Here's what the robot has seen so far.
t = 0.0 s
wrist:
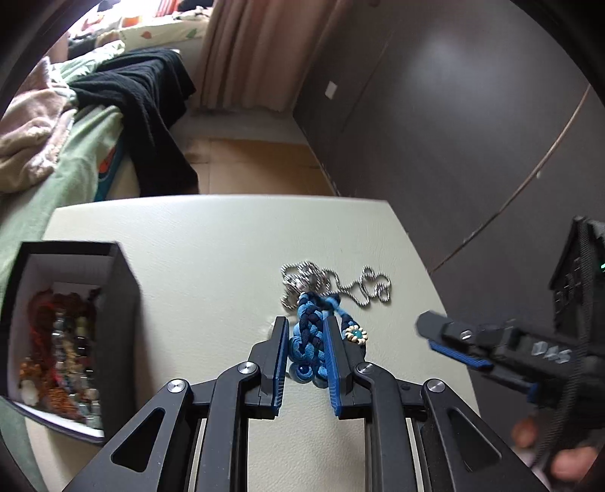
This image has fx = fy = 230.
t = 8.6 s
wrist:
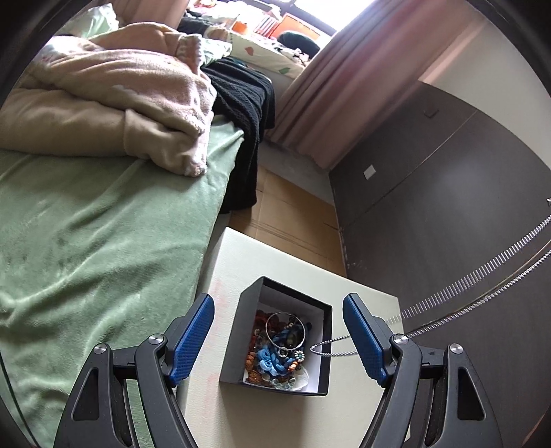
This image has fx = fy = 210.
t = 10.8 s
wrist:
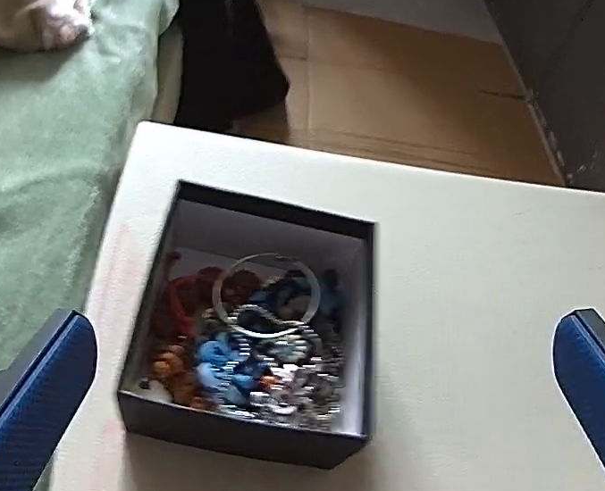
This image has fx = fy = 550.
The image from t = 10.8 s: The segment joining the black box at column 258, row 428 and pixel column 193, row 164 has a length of 19 cm.
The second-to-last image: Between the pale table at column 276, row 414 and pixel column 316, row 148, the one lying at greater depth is pixel column 316, row 148.
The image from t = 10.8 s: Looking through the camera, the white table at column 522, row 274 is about 34 cm away.
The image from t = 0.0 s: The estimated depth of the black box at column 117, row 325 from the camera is 10 cm.
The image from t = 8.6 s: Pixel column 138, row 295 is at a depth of 19 cm.
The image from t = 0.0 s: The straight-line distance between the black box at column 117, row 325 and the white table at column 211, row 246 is 11 cm.
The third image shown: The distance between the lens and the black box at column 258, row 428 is 21 cm.
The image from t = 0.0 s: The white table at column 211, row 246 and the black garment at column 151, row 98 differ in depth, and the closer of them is the white table.
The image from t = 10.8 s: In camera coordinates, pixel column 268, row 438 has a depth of 22 cm.
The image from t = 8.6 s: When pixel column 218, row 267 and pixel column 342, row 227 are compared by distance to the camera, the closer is pixel column 218, row 267.
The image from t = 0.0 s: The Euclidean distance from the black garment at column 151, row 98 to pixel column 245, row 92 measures 89 cm.
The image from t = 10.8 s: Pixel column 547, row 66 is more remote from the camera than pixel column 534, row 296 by 80 cm.
